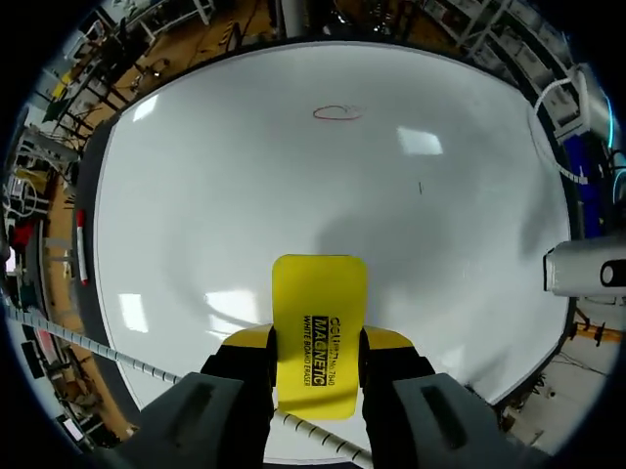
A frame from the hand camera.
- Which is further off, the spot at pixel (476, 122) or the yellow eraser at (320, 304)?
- the spot at pixel (476, 122)
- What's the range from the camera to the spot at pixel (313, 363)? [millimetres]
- roughly 89 millimetres
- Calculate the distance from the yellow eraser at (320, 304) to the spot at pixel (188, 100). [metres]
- roughly 0.296 metres
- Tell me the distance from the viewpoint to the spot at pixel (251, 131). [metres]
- roughly 0.183 metres
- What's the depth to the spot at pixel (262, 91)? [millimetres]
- roughly 187 millimetres
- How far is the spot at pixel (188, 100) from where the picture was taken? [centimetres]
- roughly 18.9 centimetres
